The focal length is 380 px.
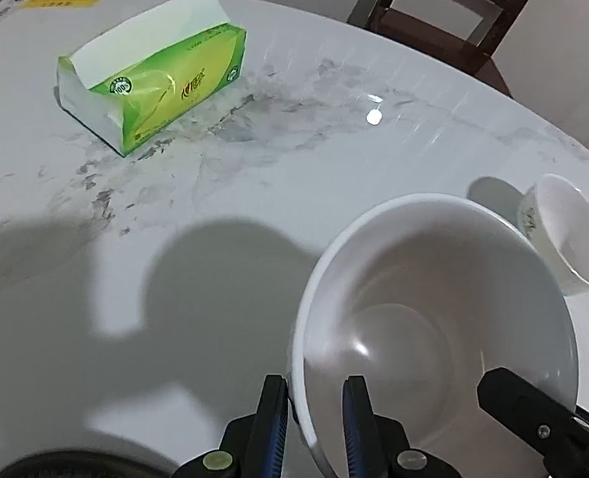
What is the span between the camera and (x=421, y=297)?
16.7 cm

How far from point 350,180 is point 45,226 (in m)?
0.231

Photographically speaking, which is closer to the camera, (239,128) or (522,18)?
(239,128)

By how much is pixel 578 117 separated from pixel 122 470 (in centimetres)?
139.4

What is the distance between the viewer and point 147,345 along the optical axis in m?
0.205

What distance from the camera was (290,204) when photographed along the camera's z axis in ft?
0.903

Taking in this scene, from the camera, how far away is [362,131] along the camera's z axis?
33.4 cm

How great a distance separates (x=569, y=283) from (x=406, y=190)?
0.159 meters

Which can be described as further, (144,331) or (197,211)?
(197,211)

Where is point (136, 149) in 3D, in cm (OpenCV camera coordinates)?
(-11.9, -7.0, 26.9)

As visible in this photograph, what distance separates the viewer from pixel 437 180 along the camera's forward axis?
1.080 feet

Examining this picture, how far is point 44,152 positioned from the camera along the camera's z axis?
0.251 m

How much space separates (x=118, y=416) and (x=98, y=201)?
0.144 metres

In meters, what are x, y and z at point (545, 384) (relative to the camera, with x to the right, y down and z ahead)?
(0.102, 0.056, 0.122)

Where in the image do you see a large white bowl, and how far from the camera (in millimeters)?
(434,316), 167 millimeters

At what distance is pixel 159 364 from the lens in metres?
0.202

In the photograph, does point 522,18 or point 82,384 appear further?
point 522,18

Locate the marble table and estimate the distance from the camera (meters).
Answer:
(8,254), 0.208 meters

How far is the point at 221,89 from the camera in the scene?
12.57 inches
